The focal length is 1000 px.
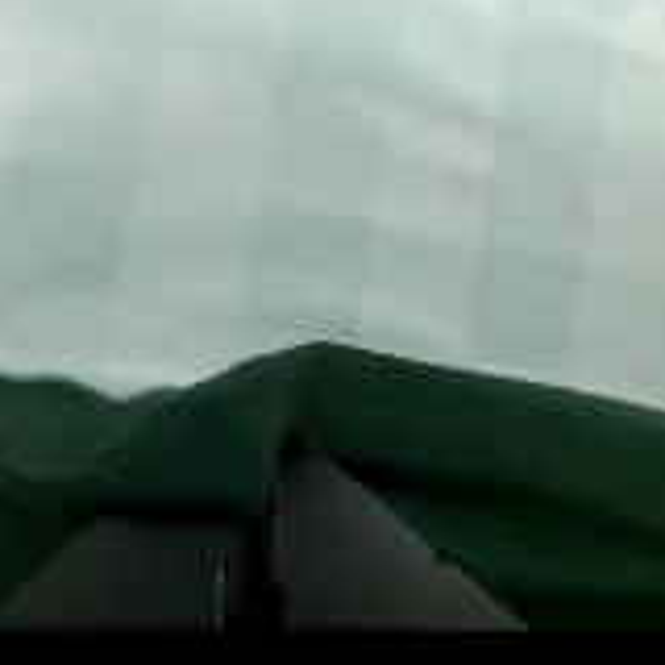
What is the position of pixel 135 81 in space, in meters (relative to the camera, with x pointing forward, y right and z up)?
(0.305, -0.061, 0.078)

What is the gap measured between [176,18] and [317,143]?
60mm

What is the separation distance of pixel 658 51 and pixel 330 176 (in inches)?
5.36

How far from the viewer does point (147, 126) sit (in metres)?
0.306

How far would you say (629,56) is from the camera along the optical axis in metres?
0.364

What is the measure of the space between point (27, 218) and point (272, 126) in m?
0.083

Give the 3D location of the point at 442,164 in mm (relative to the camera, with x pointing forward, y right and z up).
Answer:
(339, 37, 57)

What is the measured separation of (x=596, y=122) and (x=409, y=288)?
0.309 ft

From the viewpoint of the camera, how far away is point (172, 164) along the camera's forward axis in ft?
1.012

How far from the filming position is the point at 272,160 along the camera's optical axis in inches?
12.56

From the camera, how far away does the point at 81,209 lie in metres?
0.299

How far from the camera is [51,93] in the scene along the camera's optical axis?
0.297 m

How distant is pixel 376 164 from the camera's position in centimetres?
33.1

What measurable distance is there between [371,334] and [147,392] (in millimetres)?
76

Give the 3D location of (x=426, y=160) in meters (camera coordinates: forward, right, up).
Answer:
(0.336, 0.031, 0.058)

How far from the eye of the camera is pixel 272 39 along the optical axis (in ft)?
1.050

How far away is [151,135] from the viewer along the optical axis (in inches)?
12.06

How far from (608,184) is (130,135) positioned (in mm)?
169
